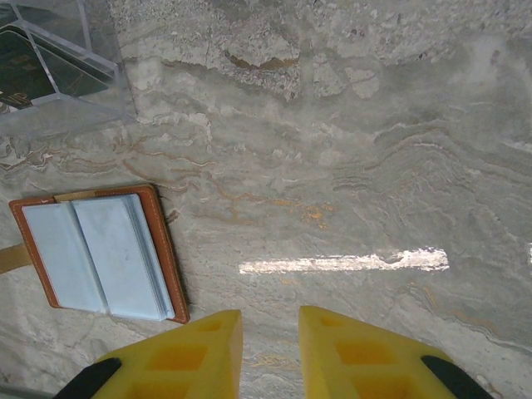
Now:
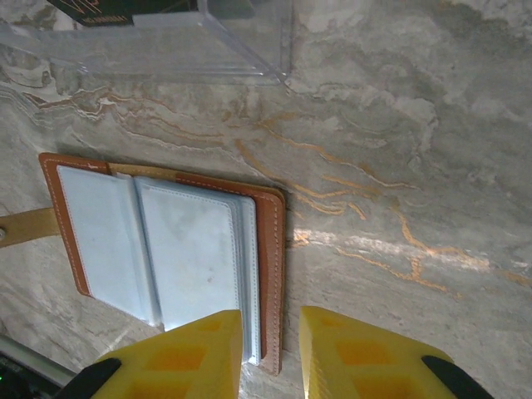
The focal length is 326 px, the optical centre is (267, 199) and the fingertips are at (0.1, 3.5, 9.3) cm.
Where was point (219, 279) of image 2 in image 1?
[132, 255]
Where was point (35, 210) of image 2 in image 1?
[11, 247]
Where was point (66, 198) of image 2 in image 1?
[31, 230]
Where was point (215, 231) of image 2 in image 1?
[120, 221]
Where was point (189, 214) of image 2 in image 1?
[104, 215]
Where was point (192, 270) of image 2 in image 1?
[115, 255]
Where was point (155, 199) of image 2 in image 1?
[83, 211]
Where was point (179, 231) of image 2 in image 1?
[102, 229]
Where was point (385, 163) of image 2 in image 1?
[196, 152]
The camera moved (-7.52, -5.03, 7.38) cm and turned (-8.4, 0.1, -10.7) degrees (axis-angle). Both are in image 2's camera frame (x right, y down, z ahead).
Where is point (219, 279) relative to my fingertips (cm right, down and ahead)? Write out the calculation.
Same point in image 1: (132, 255)
Lens distortion: small
Corrected for the turn = (132, 255) rotated by (8.4, -0.1, 10.7) degrees = (129, 181)
Parallax in y = 181 - 279 = -98 px
Pixels from centre = 181 - 199 = -18 px
Depth = (focal length * move down - pixels from centre * move ahead) / parallax = (326 * (-5.03) - (-18) * 7.38) / (-98) = (-1639.78 - (-132.84)) / (-98) = -1506.94 / (-98) = 15.4 cm
Right of the camera = (x - centre x) * depth / focal length = (219 - 267) * 15.4 / 326 = -2.3 cm
Down from the camera = (y - centre y) * depth / focal length = (279 - 199) * 15.4 / 326 = 3.8 cm
From the fingertips = (right, down, depth) - fingertips = (-2.3, 3.8, 15.4) - (0.1, 3.5, 9.3) = (-2.4, 0.3, 6.1) cm
Between the fingers? no
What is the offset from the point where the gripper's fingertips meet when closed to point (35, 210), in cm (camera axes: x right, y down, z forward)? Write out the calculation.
Same point in image 1: (11, 247)
Lens distortion: small
Corrected for the turn = (11, 247) rotated by (8.4, -0.1, 10.7) degrees = (10, 151)
Parallax in y = 151 - 210 = -59 px
Pixels from centre = 151 - 199 = -48 px
Depth = (focal length * move down - pixels from centre * move ahead) / parallax = (326 * (-5.03) - (-48) * 7.38) / (-59) = (-1639.78 - (-354.24)) / (-59) = -1285.54 / (-59) = 21.8 cm
Right of the camera: about -15.7 cm
Down from the camera: about 0.7 cm
From the fingertips = (right, down, depth) - fingertips = (-15.7, 0.7, 21.8) - (0.1, 3.5, 9.3) = (-15.8, -2.8, 12.5) cm
Between the fingers? no
